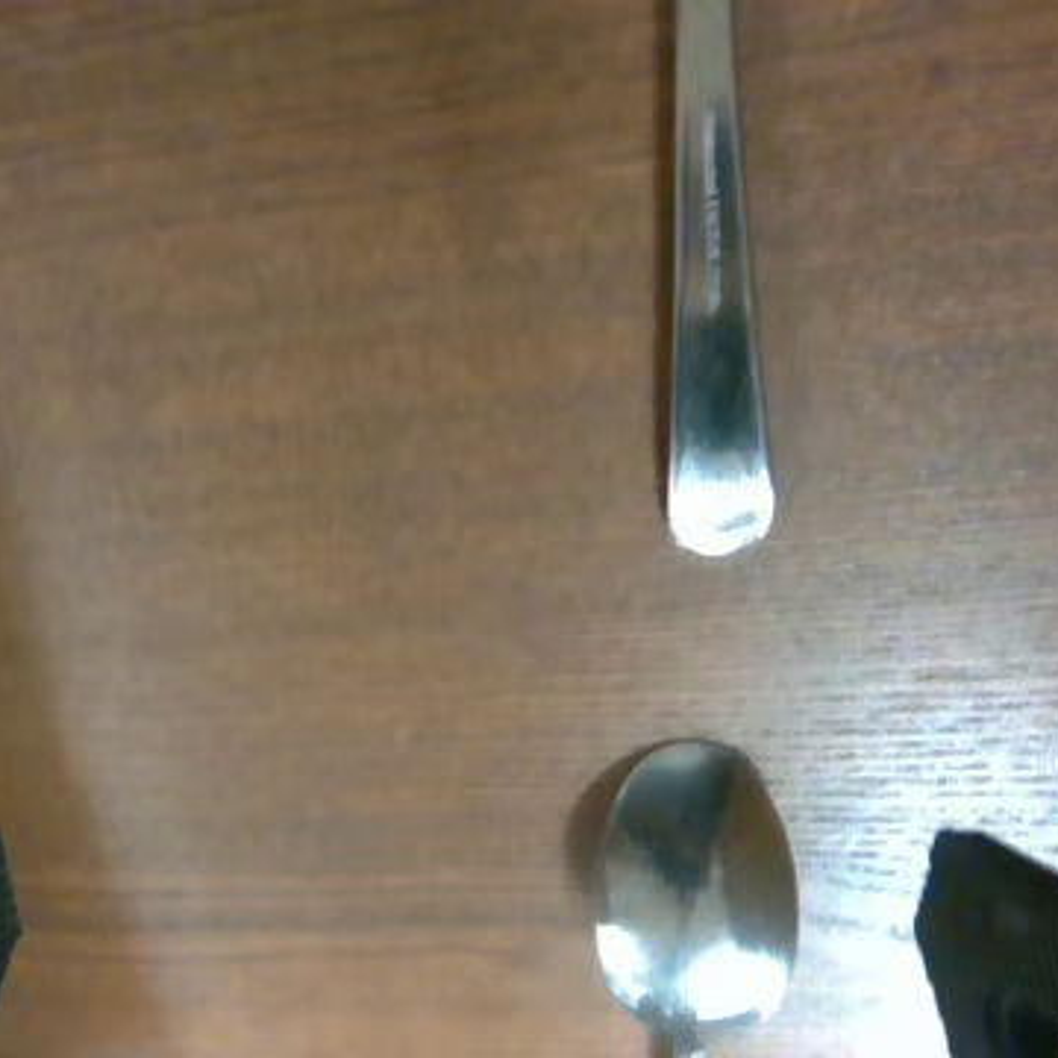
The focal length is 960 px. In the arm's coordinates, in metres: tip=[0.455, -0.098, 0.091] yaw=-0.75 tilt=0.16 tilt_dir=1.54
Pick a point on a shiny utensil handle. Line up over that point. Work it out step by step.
Shiny utensil handle: at (721, 498)
Where the gripper would land: (512, 554)
Offset right in the picture ≈ 0.039 m
Offset up in the picture ≈ 0.013 m
Picture right, in the arm's axes = (cos(yaw), sin(yaw)) = (cos(-0.75), sin(-0.75)) = (0.732, -0.682)
Picture up, in the arm's axes = (-sin(yaw), cos(yaw)) = (0.682, 0.732)
Move = offset right × picture right + offset up × picture up = 0.039 × (0.732, -0.682) + 0.013 × (0.682, 0.732) = (0.037, -0.017) m
Goal = tip + move = (0.455, -0.098) + (0.037, -0.017) = (0.492, -0.115) m
Length of the move = √(0.037² + (-0.017)²) = 0.041 m
Lined up already (within 0.02 m)? 0.041 ≥ 0.02, so no
